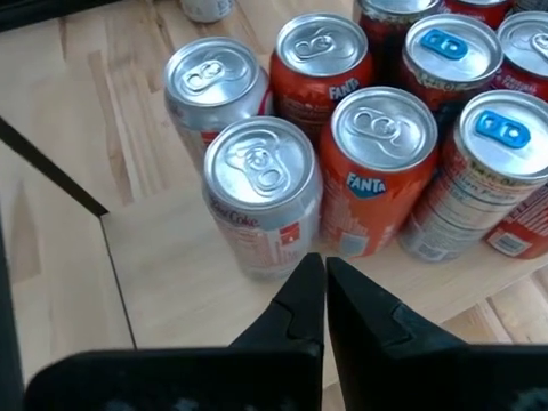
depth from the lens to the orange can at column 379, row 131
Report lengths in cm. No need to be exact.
Close to 19 cm.
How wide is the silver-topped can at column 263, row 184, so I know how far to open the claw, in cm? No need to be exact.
Around 6 cm, I'd say.
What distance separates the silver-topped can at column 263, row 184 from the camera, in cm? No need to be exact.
18 cm.
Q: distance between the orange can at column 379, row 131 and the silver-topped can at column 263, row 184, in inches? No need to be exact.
Close to 3 in.
